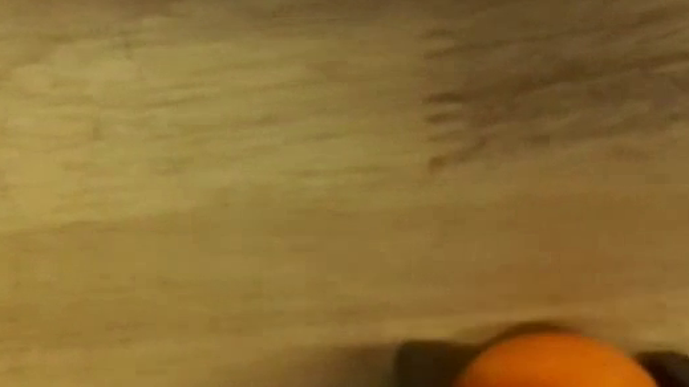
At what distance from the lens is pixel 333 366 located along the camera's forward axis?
0.552ft

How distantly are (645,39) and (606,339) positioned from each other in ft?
0.162

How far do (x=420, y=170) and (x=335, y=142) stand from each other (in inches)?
0.57

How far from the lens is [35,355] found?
174 mm

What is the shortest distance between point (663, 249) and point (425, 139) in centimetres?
4.3

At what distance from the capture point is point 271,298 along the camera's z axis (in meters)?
0.167

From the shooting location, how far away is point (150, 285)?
168 mm

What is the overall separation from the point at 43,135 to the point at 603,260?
0.311 feet

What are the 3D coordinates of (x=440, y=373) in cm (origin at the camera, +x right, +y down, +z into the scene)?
(1.5, 2.9, 15.5)

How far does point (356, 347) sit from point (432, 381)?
0.059ft

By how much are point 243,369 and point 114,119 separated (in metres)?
0.048

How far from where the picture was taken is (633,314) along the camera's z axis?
0.161 metres

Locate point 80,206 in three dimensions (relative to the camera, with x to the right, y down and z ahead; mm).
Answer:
(-45, 2, 167)

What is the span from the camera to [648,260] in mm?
159

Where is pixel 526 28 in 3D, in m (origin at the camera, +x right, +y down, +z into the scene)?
(0.028, -0.025, 0.153)

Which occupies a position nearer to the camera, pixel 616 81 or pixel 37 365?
pixel 616 81

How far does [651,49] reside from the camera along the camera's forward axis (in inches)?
5.98

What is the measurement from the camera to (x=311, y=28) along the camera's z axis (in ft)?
0.513

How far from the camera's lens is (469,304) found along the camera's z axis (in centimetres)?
16.3
